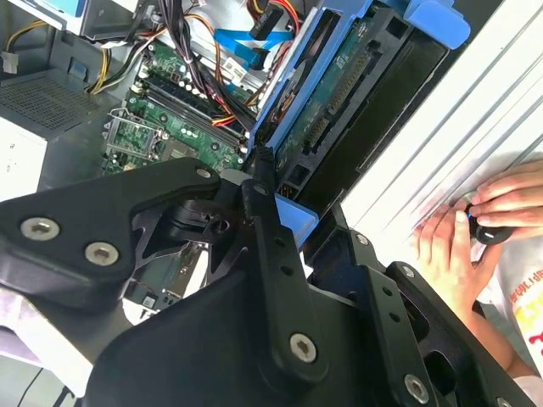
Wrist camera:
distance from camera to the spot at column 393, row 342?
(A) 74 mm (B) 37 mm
A
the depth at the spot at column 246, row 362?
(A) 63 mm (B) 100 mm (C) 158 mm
A
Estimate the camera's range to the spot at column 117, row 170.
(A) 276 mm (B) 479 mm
B
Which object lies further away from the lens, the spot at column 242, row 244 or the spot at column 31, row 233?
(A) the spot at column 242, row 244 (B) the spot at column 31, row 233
A
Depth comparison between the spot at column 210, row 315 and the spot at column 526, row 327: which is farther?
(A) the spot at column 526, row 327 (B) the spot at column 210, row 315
A
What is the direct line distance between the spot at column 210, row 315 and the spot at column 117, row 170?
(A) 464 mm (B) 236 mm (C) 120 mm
A
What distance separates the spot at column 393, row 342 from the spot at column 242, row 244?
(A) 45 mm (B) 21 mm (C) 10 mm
A
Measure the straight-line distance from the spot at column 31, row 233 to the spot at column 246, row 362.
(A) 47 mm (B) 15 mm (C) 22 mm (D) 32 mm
A
